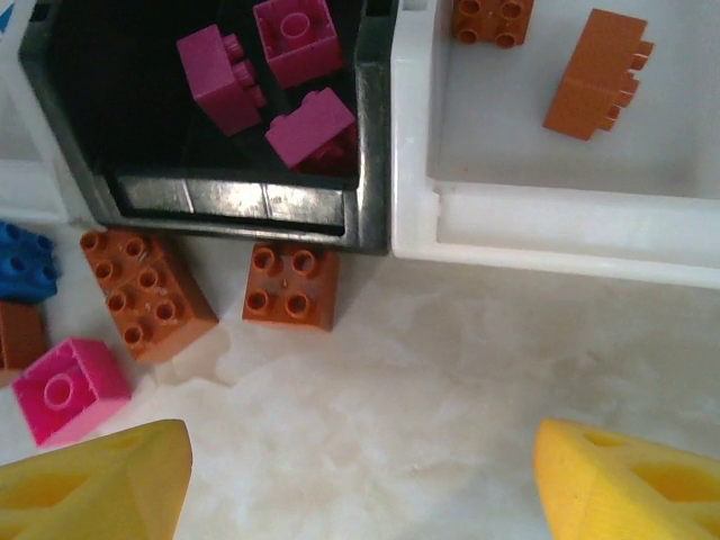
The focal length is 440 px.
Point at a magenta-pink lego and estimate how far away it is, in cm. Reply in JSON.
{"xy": [75, 387], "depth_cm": 17.5}
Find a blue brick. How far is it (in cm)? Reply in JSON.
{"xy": [28, 272], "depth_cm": 19.8}
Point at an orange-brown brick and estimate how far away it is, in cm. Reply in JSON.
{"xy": [290, 291], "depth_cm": 16.9}
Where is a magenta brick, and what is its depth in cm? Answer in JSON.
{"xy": [298, 34], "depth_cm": 19.8}
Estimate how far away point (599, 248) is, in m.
0.139
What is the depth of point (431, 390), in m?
0.171
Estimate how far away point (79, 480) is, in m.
0.069
